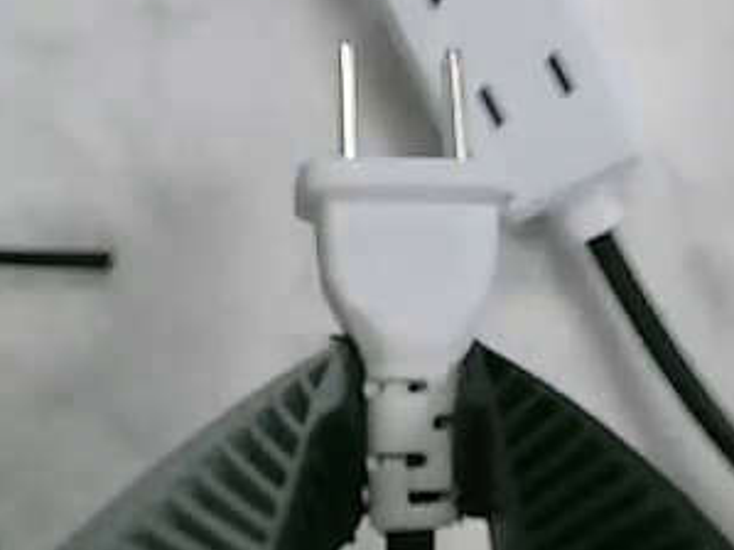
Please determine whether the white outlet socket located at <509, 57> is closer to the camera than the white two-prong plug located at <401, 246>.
no
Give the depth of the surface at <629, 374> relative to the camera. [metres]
Measured from the camera, the surface at <629, 374> is 0.187 m away.
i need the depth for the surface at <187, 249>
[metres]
From the viewpoint of this photo, the surface at <187, 249> is 0.197 m away.
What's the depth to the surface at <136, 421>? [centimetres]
The range from the camera to the surface at <136, 421> is 20.2 cm.
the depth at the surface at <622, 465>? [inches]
Seen from the camera, the surface at <622, 465> lies at a depth of 4.2 in.
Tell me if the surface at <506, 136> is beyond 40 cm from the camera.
no
